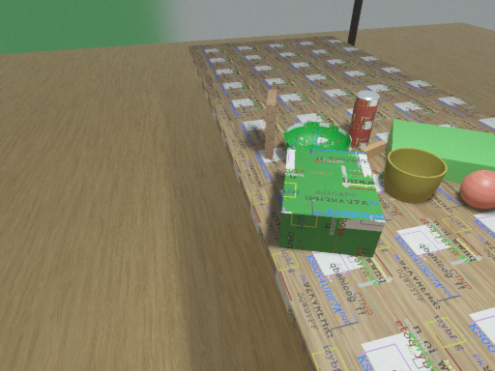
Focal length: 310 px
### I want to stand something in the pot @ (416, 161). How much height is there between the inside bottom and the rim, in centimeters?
7

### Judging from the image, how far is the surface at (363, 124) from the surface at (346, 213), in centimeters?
35

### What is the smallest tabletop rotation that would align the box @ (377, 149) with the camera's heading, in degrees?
58

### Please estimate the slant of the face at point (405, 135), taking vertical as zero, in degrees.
90

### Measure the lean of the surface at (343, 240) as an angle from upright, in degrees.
0

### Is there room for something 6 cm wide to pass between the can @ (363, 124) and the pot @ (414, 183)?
yes

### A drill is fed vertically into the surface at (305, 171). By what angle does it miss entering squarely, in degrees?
0

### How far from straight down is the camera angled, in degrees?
52

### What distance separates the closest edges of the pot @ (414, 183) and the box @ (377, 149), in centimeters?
7

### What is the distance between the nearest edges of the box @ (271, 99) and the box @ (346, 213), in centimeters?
8

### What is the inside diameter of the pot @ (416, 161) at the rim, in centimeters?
10

